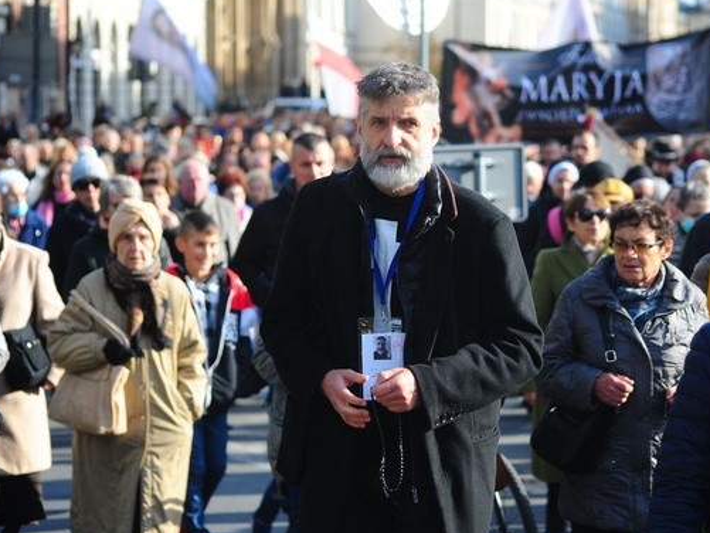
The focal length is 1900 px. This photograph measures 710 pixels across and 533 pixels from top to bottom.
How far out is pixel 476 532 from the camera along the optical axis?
5237 mm

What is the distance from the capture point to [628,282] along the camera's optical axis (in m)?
6.89

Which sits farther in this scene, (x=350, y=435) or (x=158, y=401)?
(x=158, y=401)

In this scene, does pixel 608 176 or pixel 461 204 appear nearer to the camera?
pixel 461 204

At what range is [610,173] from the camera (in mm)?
12899

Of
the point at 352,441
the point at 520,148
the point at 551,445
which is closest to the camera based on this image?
the point at 352,441

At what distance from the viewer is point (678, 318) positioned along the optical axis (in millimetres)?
6853

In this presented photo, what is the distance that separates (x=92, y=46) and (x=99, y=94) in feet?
6.16

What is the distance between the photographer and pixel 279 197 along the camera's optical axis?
941 centimetres

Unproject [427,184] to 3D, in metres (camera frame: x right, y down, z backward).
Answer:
(0.20, -0.23, -5.28)

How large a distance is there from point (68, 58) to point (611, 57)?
20.9 m

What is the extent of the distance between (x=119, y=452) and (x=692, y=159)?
14525mm

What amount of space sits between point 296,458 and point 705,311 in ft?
7.56

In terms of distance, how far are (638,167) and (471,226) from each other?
9.76m

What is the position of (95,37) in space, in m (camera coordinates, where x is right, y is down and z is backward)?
(-8.40, -7.42, -61.94)

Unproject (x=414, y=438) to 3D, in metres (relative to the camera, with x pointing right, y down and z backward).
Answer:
(0.16, 0.46, -5.10)

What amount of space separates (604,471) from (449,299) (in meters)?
1.86

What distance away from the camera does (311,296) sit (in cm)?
537

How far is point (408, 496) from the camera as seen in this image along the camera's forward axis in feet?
16.9

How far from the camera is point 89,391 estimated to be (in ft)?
27.6

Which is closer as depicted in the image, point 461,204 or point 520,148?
point 461,204

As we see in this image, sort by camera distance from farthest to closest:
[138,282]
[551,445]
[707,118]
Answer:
[707,118], [138,282], [551,445]

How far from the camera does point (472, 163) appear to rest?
440 inches
